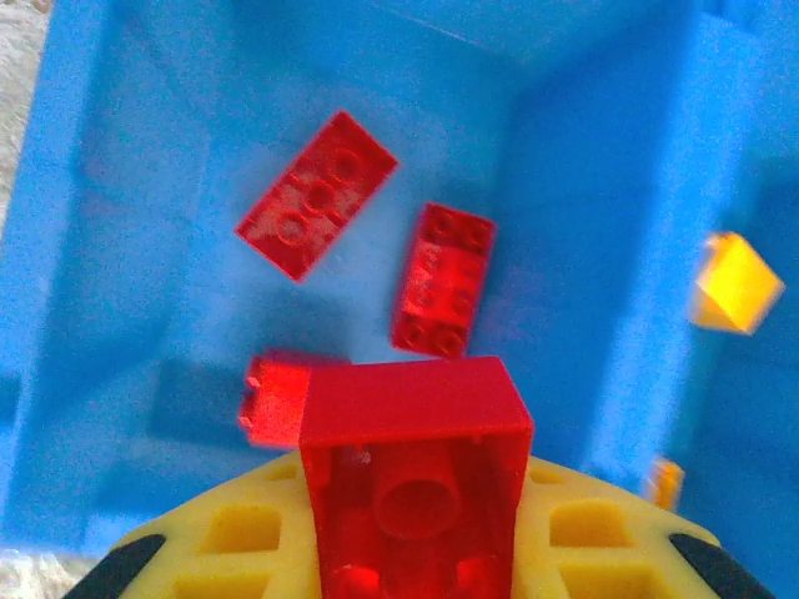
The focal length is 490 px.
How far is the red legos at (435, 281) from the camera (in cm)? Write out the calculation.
True size ≈ 3.4 cm
Edge pixels: (405, 273), (480, 294)
Size in the image = √((480 − 405)² + (294 − 273)²) = 78 px
Depth = focal length × true size / size in the image = 490 × 3.4 / 78 = 21.4 cm
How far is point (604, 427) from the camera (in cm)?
12.9
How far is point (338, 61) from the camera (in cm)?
20.9
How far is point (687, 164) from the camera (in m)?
0.128
